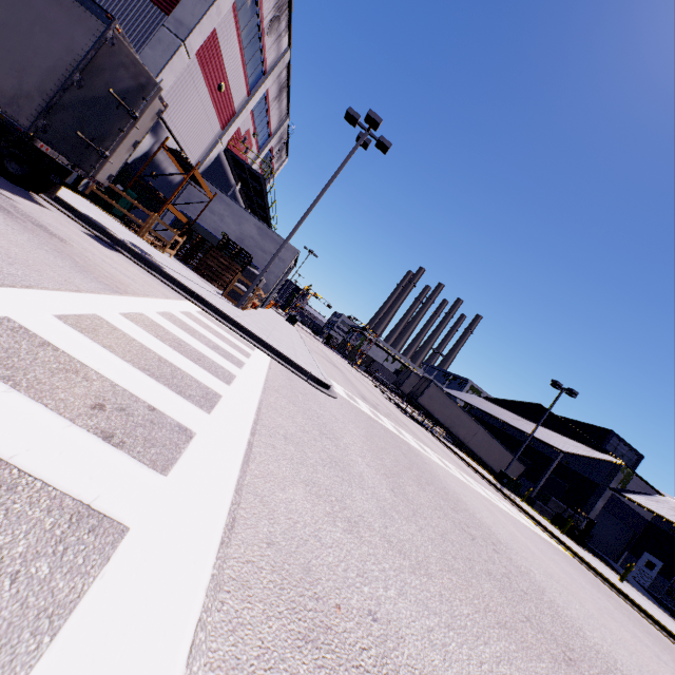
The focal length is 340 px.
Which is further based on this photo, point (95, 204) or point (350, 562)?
point (95, 204)

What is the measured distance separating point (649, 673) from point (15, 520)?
10.1 meters

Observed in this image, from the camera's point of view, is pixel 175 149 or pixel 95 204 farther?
pixel 175 149

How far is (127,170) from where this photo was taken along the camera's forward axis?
16.1m

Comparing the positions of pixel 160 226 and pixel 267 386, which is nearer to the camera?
pixel 267 386

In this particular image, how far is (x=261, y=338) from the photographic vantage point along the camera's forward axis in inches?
419

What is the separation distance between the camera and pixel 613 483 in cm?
2997

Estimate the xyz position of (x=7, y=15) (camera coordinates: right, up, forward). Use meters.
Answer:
(-6.05, 5.92, 6.20)

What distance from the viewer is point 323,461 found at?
4.89 metres

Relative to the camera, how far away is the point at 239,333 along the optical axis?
10.1 meters

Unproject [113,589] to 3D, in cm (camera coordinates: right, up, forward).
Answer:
(-100, -112, 150)

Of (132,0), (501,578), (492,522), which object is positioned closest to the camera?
(501,578)

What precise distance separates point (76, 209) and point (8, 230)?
5612 millimetres

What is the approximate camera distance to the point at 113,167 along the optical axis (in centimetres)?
875

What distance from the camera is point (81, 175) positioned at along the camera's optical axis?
809 cm

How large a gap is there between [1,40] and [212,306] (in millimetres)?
6544

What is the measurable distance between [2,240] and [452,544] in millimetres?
7775

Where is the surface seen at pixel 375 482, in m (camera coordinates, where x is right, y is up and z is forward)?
(0.65, -2.45, 5.70)

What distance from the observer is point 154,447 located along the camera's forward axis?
8.53ft

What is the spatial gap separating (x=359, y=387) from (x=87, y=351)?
73.8ft

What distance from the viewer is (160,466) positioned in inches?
96.4

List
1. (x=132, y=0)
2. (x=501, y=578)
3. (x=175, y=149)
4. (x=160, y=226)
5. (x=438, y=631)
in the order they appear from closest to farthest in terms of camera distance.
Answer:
1. (x=438, y=631)
2. (x=501, y=578)
3. (x=132, y=0)
4. (x=175, y=149)
5. (x=160, y=226)

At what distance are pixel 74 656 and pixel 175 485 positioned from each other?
3.87 ft
